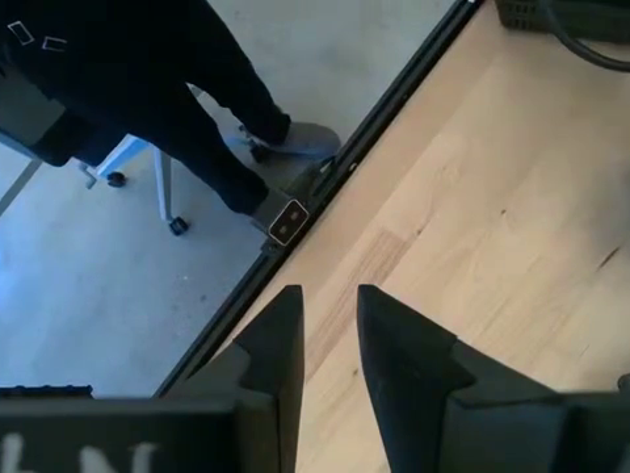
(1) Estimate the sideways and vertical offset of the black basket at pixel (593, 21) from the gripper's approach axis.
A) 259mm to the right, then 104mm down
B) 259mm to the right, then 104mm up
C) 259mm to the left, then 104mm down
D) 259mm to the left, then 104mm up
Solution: B
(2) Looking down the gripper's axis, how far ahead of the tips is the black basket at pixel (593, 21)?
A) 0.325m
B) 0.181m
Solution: A
